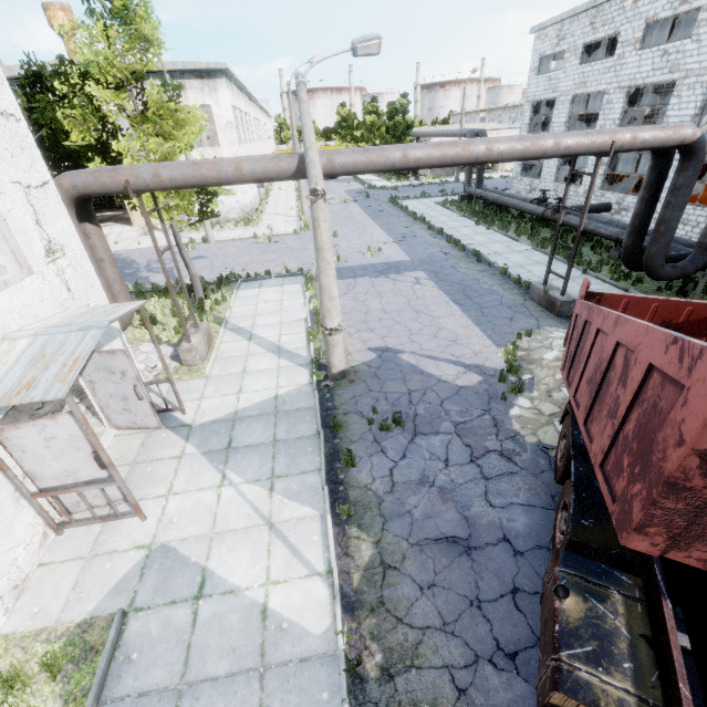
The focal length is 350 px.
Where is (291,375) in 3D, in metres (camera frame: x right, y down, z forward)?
(-1.76, 0.63, 10.07)

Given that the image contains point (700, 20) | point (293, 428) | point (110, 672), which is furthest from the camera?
point (700, 20)

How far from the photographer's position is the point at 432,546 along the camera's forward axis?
18.8 ft

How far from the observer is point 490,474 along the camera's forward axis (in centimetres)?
680

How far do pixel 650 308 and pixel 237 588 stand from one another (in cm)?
869

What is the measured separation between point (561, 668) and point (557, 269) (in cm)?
1595

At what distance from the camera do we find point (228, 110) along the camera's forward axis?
25281 mm

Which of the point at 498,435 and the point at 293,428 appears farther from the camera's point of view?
the point at 293,428

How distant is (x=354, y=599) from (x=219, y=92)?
3072cm

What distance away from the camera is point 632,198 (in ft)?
64.6

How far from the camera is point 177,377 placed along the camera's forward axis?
10.3 meters

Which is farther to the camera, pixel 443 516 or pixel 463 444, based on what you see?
pixel 463 444

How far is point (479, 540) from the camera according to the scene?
18.8ft

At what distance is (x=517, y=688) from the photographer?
4211 mm

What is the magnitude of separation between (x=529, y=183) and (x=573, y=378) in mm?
28735

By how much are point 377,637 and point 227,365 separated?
8.04 m

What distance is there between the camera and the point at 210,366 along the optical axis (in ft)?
34.8

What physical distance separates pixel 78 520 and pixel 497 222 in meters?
25.5

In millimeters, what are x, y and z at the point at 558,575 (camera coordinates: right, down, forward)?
(2258, 2450, 3903)

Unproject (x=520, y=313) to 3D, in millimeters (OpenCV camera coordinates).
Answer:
(5871, -1403, 12415)

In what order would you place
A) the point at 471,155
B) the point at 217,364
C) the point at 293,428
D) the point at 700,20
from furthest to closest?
the point at 700,20 → the point at 217,364 → the point at 471,155 → the point at 293,428

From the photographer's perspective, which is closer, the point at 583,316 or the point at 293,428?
the point at 583,316

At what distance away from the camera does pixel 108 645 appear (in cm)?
475
